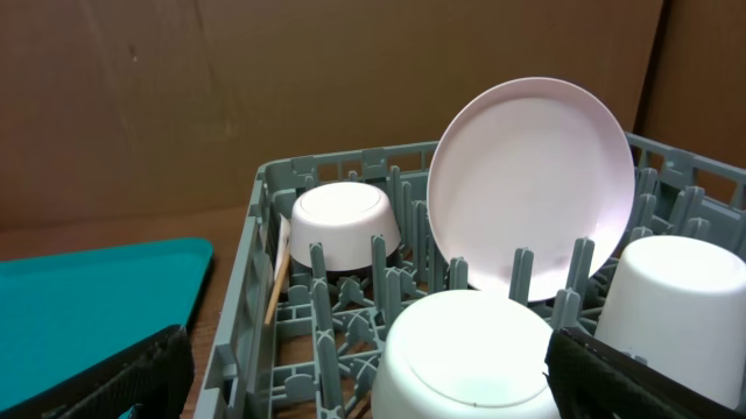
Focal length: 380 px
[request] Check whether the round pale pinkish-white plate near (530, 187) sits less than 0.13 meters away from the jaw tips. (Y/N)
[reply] N.
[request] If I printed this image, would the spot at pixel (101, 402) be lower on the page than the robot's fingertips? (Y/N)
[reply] Y.
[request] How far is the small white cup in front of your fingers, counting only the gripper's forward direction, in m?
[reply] Approximately 0.090 meters.
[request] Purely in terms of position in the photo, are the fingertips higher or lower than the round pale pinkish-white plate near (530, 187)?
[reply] Lower.
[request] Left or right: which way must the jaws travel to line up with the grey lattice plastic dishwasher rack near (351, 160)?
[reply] Left.
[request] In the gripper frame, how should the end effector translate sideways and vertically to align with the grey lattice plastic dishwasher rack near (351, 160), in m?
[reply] 0.027 meters left, then 0.079 meters down.
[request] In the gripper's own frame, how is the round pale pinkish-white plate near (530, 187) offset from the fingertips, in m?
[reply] 0.137 meters right, then 0.048 meters down, then 0.232 meters forward.
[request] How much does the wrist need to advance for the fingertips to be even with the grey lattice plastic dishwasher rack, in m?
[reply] Approximately 0.409 meters.
